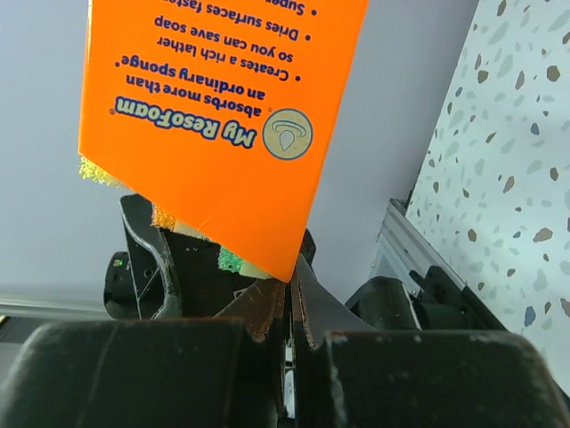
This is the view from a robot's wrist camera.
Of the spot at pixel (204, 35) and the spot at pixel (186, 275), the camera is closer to the spot at pixel (204, 35).
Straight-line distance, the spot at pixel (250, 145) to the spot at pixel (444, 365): 76 mm.
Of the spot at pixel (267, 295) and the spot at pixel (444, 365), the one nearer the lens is the spot at pixel (444, 365).
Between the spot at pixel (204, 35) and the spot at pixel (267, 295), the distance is 69 mm.
